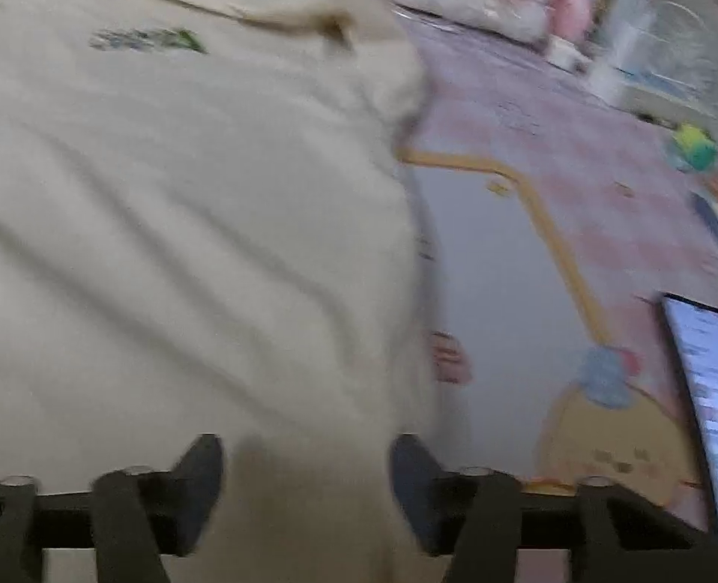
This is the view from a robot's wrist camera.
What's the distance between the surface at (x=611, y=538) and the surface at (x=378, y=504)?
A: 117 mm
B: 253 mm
A

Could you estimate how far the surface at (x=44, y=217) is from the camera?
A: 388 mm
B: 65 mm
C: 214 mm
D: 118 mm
C

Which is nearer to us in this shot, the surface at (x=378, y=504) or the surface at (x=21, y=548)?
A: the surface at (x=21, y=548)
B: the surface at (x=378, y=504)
A

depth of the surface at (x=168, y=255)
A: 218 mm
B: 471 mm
A

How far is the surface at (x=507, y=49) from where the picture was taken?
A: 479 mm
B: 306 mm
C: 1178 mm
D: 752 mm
A

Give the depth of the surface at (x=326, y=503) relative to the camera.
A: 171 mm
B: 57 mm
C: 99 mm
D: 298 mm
A

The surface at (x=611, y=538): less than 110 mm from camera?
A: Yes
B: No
A

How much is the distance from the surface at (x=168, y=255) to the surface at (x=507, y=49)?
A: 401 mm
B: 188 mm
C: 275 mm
A

